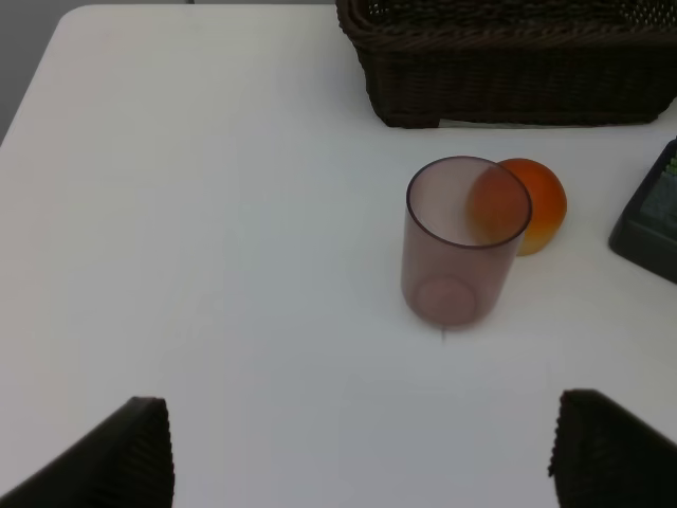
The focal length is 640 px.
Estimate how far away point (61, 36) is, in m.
0.615
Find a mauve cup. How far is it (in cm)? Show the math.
Position in the image: (469, 206)
Endpoints: (461, 326), (471, 157)
Span in pixels = √((471 - 461)² + (326 - 157)²) = 169 px
True span ≈ 10.7 cm
Depth = focal length × true span / span in pixels = 640 × 10.7 / 169 = 40.5 cm
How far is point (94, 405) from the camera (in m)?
0.401
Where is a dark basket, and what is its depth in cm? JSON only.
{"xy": [546, 62], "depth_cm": 46.1}
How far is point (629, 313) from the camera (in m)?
0.432
